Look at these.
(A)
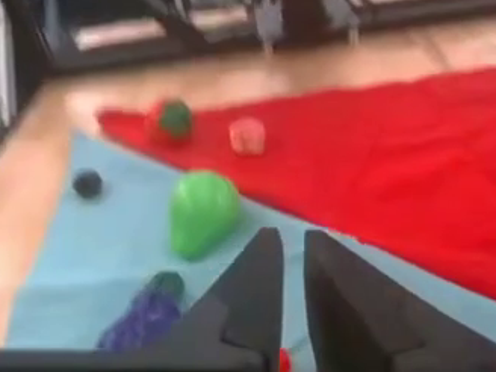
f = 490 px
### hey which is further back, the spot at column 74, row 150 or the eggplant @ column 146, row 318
Probably the spot at column 74, row 150.

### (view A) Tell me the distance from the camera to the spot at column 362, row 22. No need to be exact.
Its depth is about 24 inches.

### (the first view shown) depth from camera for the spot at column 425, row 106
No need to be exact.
It's roughly 18 inches from the lens.

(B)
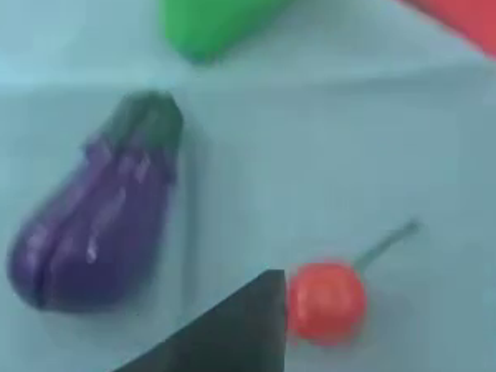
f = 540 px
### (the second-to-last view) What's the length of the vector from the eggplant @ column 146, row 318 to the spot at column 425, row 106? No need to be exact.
Roughly 13 inches in a straight line.

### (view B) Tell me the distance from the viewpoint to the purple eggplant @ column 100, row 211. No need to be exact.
6 inches.

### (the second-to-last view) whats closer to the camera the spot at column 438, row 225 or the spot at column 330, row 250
The spot at column 330, row 250 is nearer the lens.

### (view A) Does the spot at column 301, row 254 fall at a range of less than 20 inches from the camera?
yes

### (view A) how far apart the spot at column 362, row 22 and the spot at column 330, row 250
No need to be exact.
~23 inches

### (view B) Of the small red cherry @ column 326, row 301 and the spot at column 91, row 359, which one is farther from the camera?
My answer is the spot at column 91, row 359.

